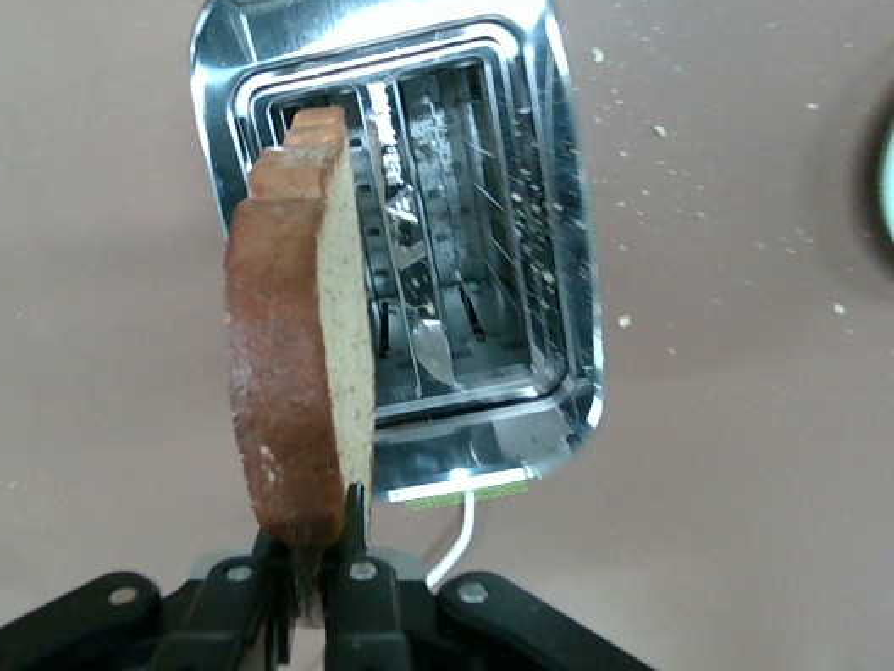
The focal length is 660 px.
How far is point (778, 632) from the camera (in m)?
0.539
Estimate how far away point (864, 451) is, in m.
0.492
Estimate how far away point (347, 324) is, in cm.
14.1
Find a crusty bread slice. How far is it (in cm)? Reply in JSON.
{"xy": [302, 349], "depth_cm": 10.9}
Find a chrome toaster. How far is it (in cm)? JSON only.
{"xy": [554, 197], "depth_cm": 26.6}
